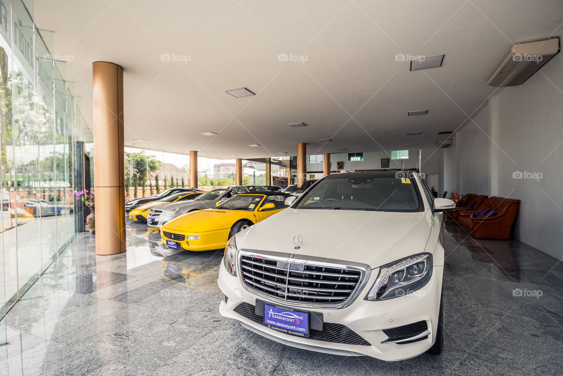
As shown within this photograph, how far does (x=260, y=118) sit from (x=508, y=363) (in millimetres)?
8609

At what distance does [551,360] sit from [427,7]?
12.7ft

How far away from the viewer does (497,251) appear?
486cm

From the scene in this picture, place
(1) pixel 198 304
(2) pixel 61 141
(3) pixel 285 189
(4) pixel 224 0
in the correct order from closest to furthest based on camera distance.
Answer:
(1) pixel 198 304 → (4) pixel 224 0 → (2) pixel 61 141 → (3) pixel 285 189

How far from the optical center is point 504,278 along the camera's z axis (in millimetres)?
3430

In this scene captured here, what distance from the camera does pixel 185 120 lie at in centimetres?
939

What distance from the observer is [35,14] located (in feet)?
11.6

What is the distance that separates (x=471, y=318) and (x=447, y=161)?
15.5 meters

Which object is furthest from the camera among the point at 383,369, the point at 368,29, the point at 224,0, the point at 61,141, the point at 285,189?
the point at 285,189

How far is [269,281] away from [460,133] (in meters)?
12.7

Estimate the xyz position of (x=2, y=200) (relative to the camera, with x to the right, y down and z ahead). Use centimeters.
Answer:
(-252, 11, 239)

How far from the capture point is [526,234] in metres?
5.43

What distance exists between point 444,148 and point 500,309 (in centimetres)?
1618

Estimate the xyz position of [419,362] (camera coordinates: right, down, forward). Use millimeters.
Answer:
(944, 1193, 1812)

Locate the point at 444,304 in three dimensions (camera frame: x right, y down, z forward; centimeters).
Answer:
(169, 121, 276)

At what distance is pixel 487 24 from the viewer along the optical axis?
382 cm

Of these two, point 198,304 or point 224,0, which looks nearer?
point 198,304

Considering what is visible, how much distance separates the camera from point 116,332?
7.34 feet

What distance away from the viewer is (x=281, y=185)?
2816cm

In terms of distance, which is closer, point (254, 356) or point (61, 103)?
point (254, 356)

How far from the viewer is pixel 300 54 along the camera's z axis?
4719mm

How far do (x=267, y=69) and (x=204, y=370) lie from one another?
5029mm

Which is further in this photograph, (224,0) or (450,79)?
(450,79)
